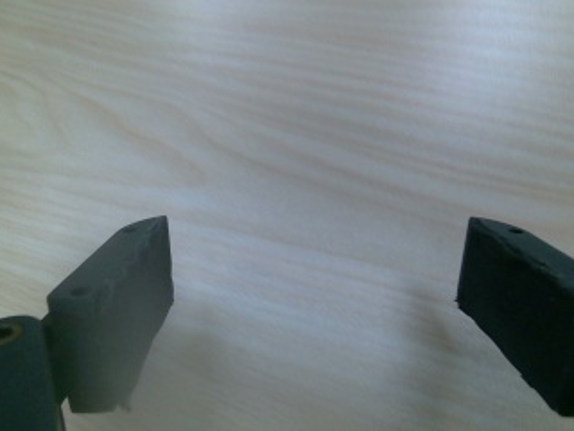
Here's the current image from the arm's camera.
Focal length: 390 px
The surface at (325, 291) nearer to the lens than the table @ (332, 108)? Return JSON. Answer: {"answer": true}
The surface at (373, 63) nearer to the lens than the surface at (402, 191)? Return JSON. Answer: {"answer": false}
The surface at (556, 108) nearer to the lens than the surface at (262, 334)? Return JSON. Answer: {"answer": false}
